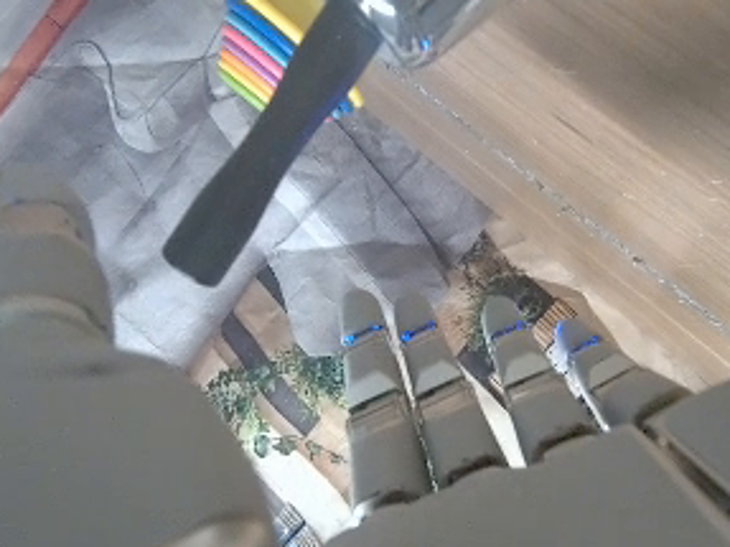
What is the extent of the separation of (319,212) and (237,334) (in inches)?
6.85

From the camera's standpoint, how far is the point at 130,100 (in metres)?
0.82

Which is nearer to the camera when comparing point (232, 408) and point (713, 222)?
point (713, 222)

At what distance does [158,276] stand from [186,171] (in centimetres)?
12.9

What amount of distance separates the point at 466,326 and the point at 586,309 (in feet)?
0.44

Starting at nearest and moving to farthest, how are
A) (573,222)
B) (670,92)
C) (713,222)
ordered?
1. (670,92)
2. (713,222)
3. (573,222)

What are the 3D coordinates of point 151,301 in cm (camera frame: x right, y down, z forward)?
(-26.8, 3.8, 80.0)

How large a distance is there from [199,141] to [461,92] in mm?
516

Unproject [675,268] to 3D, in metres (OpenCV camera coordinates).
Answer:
(0.184, -0.003, 0.313)

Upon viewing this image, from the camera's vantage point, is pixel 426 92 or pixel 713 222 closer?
pixel 713 222

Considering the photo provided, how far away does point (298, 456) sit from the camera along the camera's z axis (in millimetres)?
677

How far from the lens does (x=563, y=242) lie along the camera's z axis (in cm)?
50.0

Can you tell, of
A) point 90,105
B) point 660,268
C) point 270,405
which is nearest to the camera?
point 660,268

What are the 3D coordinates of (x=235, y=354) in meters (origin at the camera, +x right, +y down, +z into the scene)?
(-0.154, 0.096, 0.740)

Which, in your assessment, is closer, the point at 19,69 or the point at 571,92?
the point at 571,92

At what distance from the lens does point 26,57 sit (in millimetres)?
889

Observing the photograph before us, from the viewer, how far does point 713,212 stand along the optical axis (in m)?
0.21

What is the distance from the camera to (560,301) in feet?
2.01

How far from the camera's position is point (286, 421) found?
68.3cm

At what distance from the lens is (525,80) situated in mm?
253

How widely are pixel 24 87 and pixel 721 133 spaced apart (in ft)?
3.05

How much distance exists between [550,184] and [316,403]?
15.87 inches

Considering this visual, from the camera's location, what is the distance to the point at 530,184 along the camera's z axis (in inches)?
16.21
